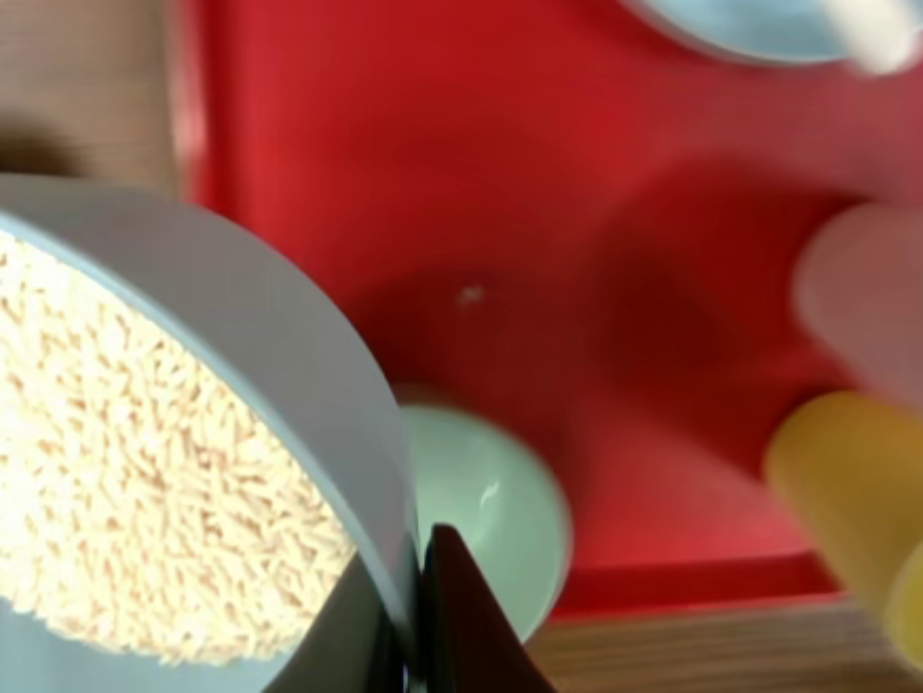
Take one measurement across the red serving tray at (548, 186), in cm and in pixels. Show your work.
Real size ≈ 23.4 cm
Edges: (634, 15), (634, 611)
Apparent size = 611 − 15 = 596 px
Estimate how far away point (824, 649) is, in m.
0.328
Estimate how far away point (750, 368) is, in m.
0.272
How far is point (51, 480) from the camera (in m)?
0.125
